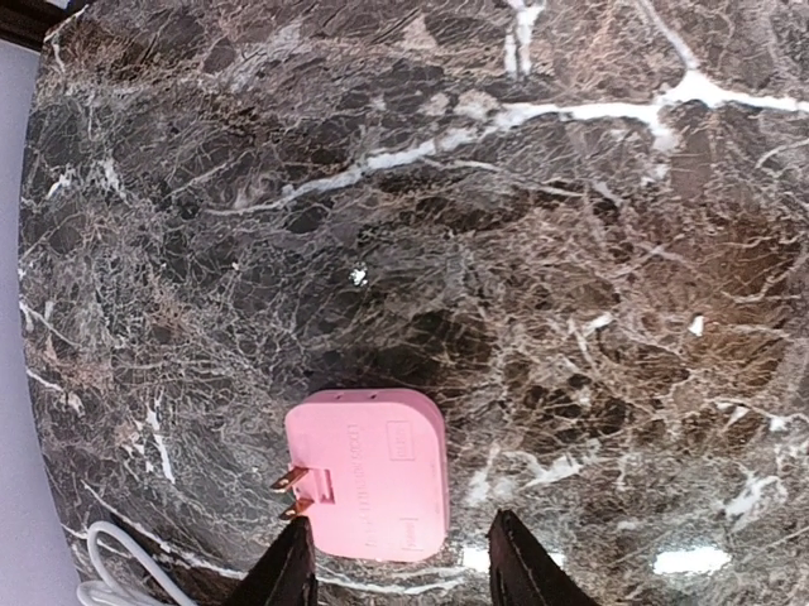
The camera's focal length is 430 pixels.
jaw tips to the adapter forward along the gripper's axis	1.6 inches
lateral correction for the adapter	Left
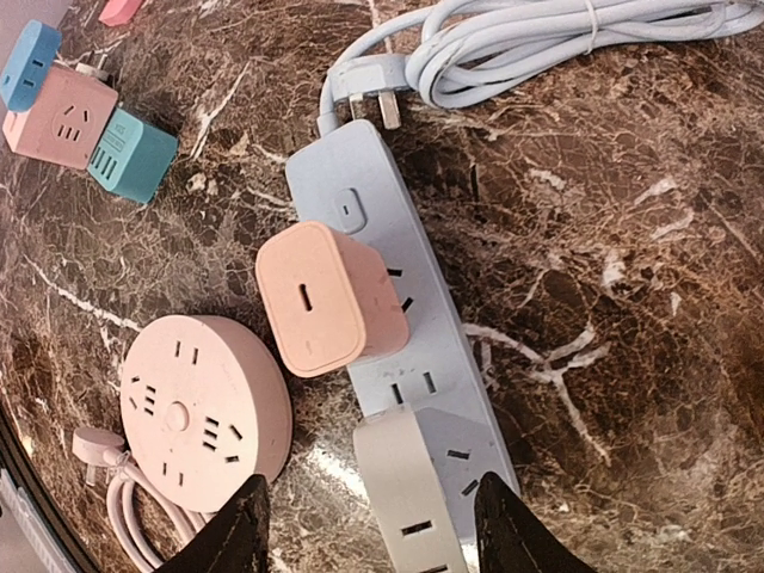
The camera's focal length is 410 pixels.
jaw tips to the pink plug at [115, 17] forward along the gripper's axis	12.2 inches
lateral correction for the round pink socket	Left
